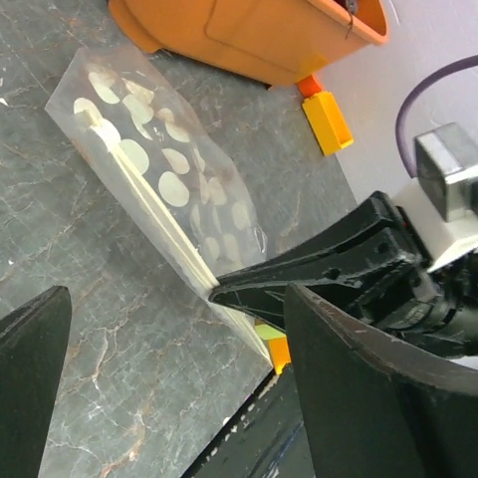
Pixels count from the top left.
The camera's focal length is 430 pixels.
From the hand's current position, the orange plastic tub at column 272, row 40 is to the right.
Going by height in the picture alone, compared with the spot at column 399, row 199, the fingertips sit lower.
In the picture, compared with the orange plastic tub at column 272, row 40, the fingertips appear lower.
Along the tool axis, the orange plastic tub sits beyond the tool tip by 0.401 m.
